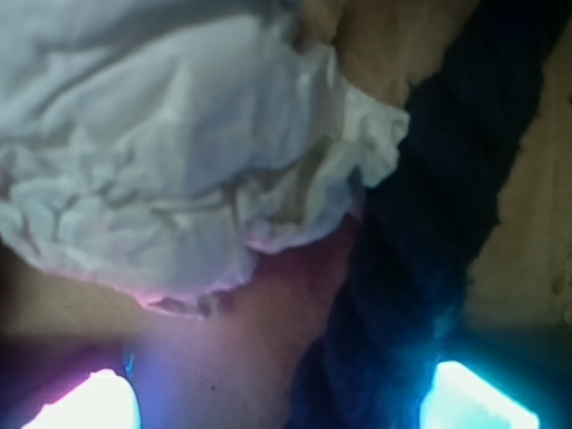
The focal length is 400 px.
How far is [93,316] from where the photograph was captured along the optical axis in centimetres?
6.6

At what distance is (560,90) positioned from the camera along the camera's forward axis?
2.57 inches

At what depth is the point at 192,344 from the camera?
65 millimetres

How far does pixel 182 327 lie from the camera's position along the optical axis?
65 mm

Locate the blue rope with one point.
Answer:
(417, 247)
